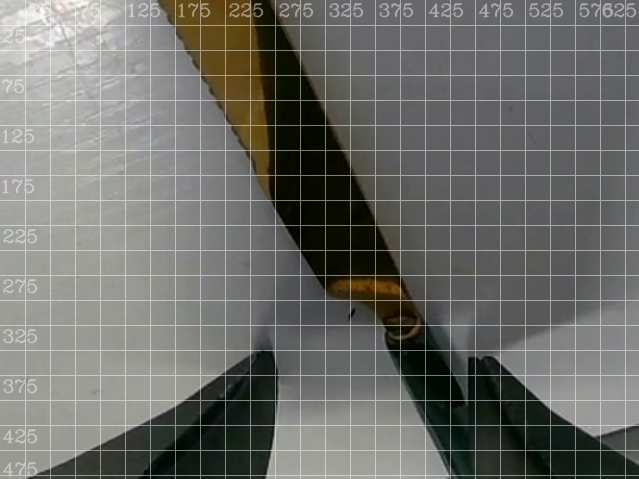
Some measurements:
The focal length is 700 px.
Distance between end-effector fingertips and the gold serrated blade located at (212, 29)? approx. 7.8 centimeters
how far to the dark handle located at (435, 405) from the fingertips approx. 1.9 centimeters
